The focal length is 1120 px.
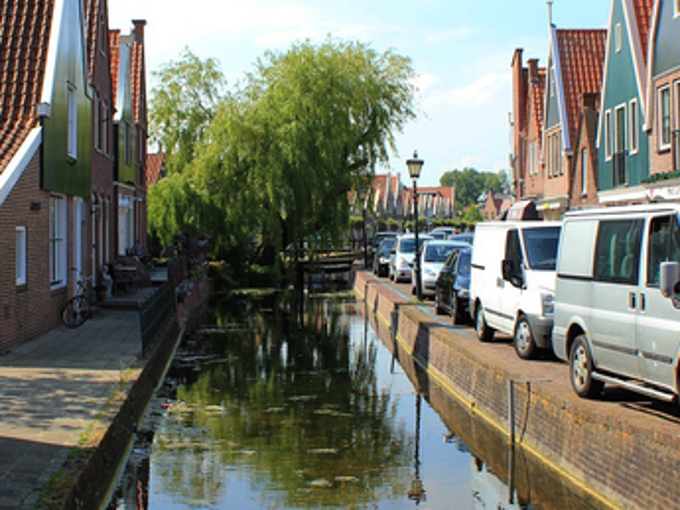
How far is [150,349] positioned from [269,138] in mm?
22897

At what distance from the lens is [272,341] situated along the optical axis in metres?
25.2

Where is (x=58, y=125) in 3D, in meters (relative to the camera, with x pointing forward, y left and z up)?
(20.45, 5.22, 2.40)

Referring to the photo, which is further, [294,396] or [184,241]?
[184,241]

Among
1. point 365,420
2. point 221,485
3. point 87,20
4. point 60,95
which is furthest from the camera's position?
point 87,20

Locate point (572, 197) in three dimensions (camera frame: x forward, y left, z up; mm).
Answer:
(37955, -7791, 1941)

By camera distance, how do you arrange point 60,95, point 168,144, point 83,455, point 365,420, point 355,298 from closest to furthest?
point 83,455 → point 365,420 → point 60,95 → point 355,298 → point 168,144

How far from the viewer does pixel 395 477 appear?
40.7 feet

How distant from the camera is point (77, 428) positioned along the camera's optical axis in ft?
37.0

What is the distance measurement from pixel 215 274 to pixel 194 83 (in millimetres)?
8282

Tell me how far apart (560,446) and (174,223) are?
31838 millimetres

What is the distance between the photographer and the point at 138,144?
4148 cm

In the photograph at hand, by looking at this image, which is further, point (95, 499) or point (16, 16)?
point (16, 16)

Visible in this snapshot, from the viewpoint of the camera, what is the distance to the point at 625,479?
986 cm

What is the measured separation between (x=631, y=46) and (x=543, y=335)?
15126mm

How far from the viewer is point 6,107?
63.9 ft

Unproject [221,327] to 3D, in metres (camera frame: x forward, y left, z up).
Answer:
(28.57, 3.01, -1.84)

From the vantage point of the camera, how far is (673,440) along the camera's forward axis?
8981 millimetres

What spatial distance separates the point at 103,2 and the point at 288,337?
10.8 m

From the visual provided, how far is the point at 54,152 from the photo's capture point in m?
20.4

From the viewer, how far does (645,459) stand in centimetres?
949

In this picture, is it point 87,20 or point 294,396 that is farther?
point 87,20

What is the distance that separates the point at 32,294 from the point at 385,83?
27.1 meters
